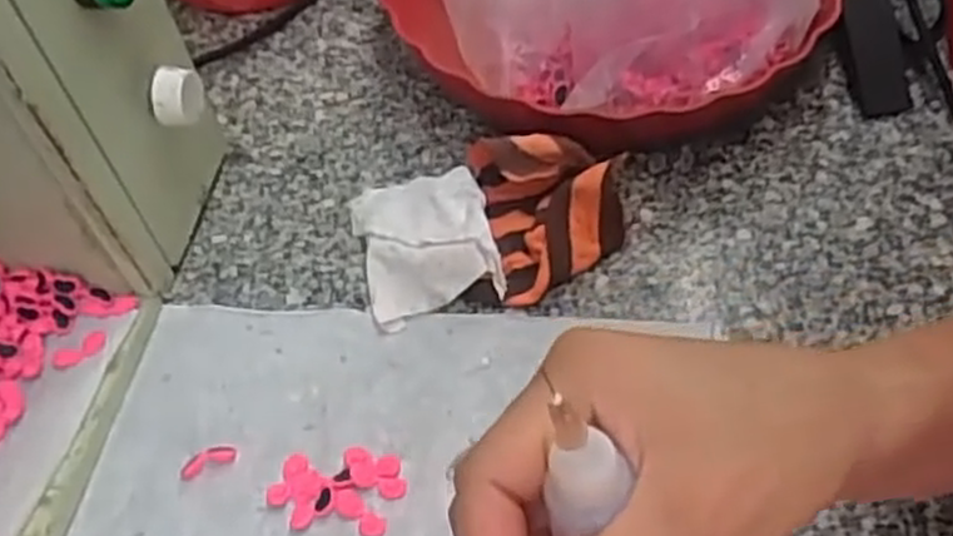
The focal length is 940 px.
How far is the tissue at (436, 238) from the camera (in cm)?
45.2
